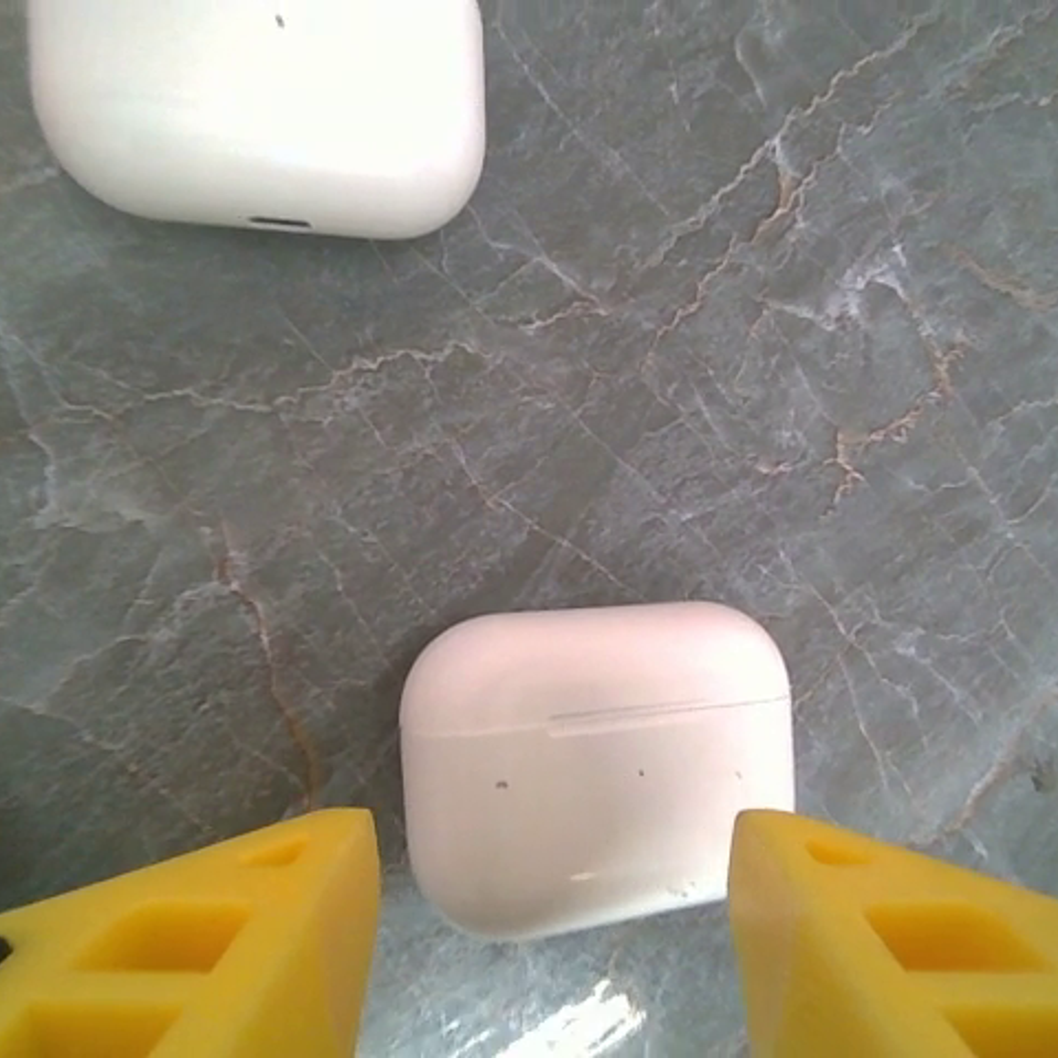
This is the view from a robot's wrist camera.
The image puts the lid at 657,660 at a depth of 12.2 cm.
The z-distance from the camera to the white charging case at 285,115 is 11.2 cm.
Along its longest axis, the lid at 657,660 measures 5.5 cm.
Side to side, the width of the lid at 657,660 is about 1.5 cm.
